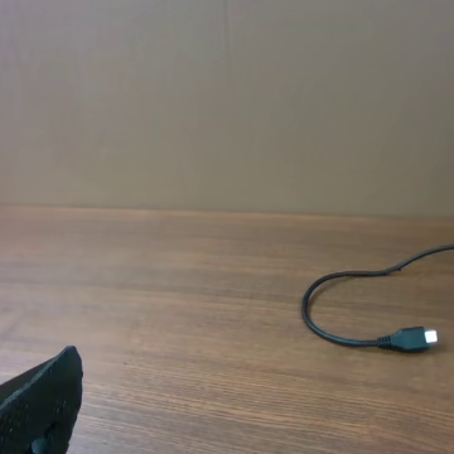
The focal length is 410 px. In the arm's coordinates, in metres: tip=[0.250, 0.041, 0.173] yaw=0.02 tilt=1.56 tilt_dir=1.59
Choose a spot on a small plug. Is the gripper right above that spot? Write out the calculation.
Small plug: at (415, 339)
Where the gripper would land: below the picture
Error right in the picture ~ 0.104 m
Error up in the picture ~ 0.204 m
Picture right, in the arm's axes = (cos(yaw), sin(yaw)) = (cos(0.02), sin(0.02)) = (1.000, 0.020)
Picture up, in the arm's axes = (-sin(yaw), cos(yaw)) = (-0.020, 1.000)
Move = error right * picture right + error up * picture up = 0.104 * (1.000, 0.020) + 0.204 * (-0.020, 1.000) = (0.100, 0.206) m
New position = tip + move = (0.250, 0.041) + (0.100, 0.206) = (0.350, 0.247) m
Distance to move = sqrt(0.100**2 + 0.206**2) = 0.229 m
Lined up (within 0.02 m)? 0.229 >= 0.02, so no
